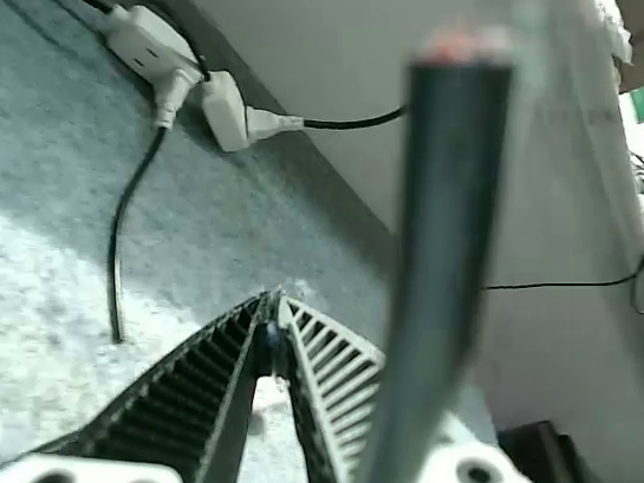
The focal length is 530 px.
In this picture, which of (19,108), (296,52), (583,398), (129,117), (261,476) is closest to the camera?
(19,108)

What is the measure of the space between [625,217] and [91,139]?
0.578 meters

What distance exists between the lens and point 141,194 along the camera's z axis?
26.8cm

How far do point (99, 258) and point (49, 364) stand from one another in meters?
0.055

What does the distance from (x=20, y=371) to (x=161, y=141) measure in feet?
0.496

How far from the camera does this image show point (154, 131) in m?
0.300

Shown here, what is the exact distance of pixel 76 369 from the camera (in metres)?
0.192

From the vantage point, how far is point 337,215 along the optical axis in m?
0.510

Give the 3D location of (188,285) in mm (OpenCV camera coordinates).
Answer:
(-68, 22, 269)

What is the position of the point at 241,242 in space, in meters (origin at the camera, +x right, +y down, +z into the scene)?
(-0.051, 0.001, 0.334)

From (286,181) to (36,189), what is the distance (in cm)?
24.3

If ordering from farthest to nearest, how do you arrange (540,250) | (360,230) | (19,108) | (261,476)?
1. (540,250)
2. (360,230)
3. (261,476)
4. (19,108)

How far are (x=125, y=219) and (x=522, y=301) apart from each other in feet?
2.055

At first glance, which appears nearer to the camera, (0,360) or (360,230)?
(0,360)

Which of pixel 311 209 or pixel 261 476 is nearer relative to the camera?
pixel 261 476

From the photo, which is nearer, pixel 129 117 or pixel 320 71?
pixel 129 117

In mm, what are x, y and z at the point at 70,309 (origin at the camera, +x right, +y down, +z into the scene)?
(-96, 26, 200)

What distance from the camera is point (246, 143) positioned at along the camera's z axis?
0.359 meters

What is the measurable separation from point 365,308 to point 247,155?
17.2 centimetres

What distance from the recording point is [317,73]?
0.471 m

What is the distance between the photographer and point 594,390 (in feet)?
3.203

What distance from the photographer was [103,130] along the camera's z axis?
26.2cm

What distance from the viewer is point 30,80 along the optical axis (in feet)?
0.763
